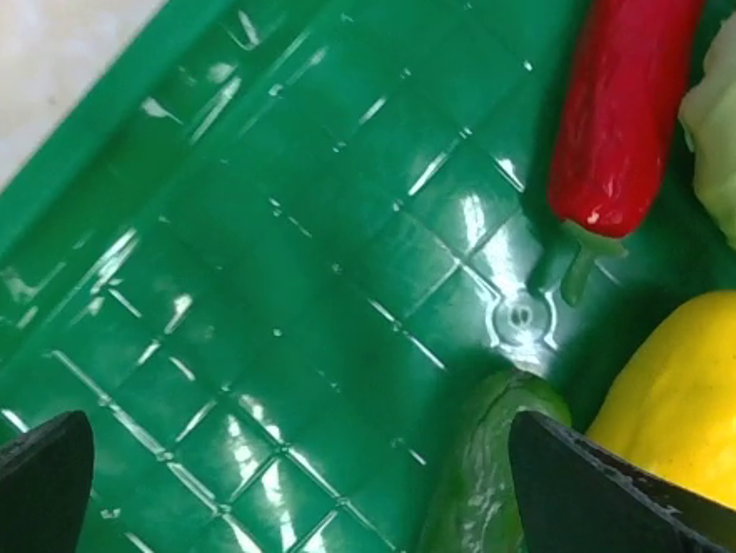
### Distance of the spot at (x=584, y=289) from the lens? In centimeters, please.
Its depth is about 22.9 centimeters.

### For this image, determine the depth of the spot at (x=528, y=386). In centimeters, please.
I'd say 19.8 centimeters.

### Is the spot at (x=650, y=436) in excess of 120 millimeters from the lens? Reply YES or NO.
YES

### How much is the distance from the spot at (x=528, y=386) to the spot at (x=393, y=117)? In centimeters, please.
Somewhere around 9.0 centimeters.

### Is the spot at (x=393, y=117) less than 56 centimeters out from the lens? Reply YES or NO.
YES

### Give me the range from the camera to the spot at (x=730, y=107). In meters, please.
I'd say 0.174 meters.

